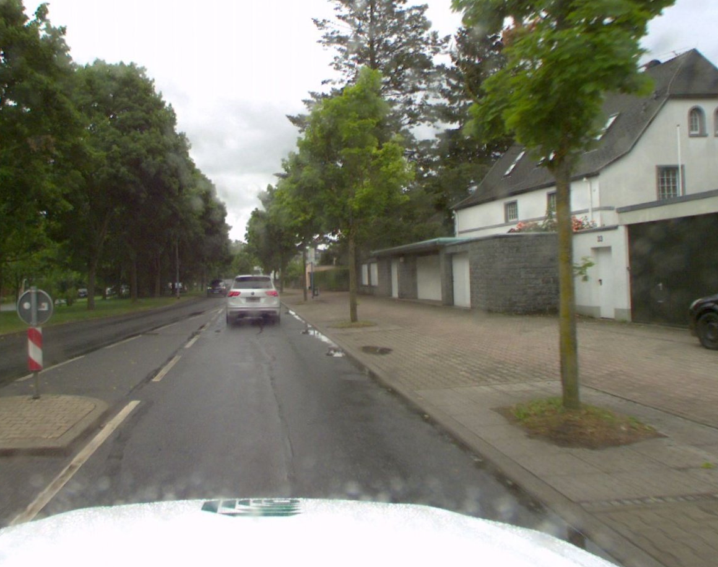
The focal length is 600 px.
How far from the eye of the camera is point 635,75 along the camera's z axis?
529 centimetres

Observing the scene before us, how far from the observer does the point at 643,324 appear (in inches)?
628

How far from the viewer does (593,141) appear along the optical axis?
20.9 feet

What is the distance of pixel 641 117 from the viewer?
96.2 ft

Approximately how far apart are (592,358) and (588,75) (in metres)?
5.83

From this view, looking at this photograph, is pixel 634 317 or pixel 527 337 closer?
pixel 527 337

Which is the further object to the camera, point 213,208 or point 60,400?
point 213,208

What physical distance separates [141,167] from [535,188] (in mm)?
19308

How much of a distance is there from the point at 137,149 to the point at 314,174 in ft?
36.3

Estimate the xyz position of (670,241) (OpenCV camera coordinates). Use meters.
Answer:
(7.03, -1.00, 15.78)

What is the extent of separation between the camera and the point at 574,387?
311 inches

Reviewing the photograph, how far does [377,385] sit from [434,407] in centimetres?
168

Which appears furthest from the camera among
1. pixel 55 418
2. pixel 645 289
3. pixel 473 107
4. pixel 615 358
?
pixel 645 289

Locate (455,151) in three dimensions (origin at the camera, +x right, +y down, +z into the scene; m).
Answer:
(6.92, -10.11, 48.78)

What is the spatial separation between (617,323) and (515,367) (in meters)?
7.30

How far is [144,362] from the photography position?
10292mm

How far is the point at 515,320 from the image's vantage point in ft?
54.4

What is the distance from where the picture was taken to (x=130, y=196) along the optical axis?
26.5 meters

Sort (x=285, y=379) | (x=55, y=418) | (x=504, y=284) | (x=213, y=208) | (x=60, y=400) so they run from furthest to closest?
(x=213, y=208), (x=504, y=284), (x=285, y=379), (x=60, y=400), (x=55, y=418)

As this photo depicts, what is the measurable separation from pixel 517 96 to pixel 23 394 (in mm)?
6514

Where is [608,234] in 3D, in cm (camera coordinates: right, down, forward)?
(653, -132, 1797)

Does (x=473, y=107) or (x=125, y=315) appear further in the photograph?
(x=125, y=315)

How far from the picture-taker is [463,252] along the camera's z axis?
23.3 metres
